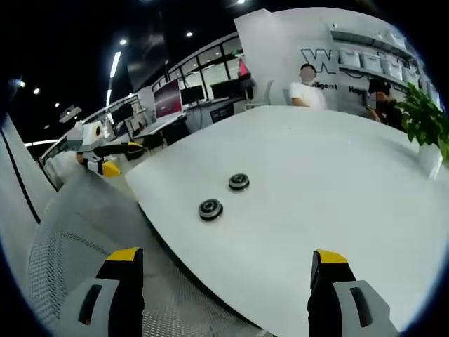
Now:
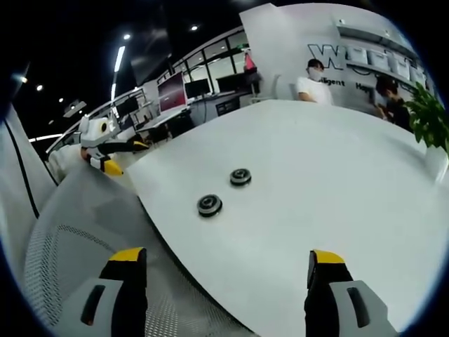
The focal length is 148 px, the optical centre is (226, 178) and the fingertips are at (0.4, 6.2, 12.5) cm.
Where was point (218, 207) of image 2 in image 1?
[219, 211]
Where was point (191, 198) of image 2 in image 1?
[192, 202]
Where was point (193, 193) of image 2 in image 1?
[193, 198]
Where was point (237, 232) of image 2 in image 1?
[238, 234]
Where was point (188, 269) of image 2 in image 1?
[190, 270]
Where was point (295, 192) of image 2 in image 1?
[292, 194]
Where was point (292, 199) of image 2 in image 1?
[289, 200]
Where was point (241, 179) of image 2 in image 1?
[240, 184]
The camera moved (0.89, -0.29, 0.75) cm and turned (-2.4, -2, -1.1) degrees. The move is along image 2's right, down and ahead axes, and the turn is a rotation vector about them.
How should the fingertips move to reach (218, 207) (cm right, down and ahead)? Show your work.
Match in image 1: (219, 211)
Lens distortion: small
With the camera's turn undone = (219, 211) rotated by (2.4, 2, 1.1) degrees = (224, 204)
Parallax in x = 224 - 218 = 6 px, too small to triangulate
Depth by eye: about 24.2 cm
Right of the camera: about -1.2 cm
Down from the camera: about 4.9 cm
From the fingertips = (right, down, depth) - fingertips = (-1.2, 4.9, 24.2) - (0.4, 6.2, 12.5) = (-1.6, -1.3, 11.7) cm
Would closing now pinch that exact spot? no
